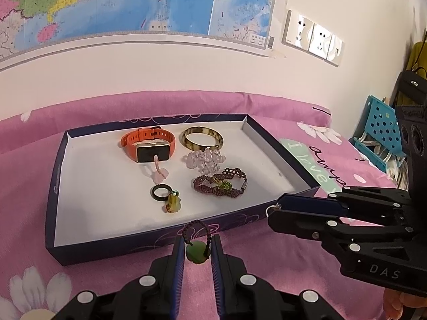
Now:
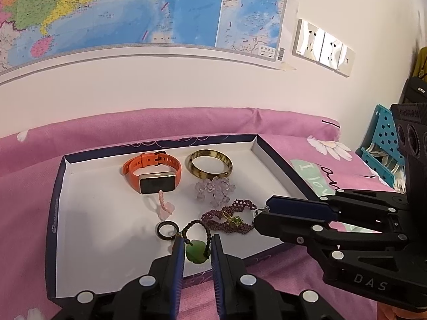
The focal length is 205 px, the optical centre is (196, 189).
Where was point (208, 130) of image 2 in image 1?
[201, 112]
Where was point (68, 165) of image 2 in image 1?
[70, 138]
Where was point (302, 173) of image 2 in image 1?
[291, 151]
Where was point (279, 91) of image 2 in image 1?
[270, 77]
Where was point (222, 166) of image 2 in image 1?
[214, 141]
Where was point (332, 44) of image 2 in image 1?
[322, 34]
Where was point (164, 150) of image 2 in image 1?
[160, 126]
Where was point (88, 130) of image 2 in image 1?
[88, 110]
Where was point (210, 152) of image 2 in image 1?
[202, 129]
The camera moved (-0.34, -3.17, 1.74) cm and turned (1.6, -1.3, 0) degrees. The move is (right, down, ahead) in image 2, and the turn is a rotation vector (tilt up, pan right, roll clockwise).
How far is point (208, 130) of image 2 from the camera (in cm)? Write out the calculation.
Same point in image 1: (201, 112)
Lens distortion: too large to triangulate
Depth by eye ~ 35.9 cm
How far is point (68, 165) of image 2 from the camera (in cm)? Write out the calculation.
Same point in image 1: (70, 138)
Lens distortion: too large to triangulate
Depth by eye ~ 23.2 cm
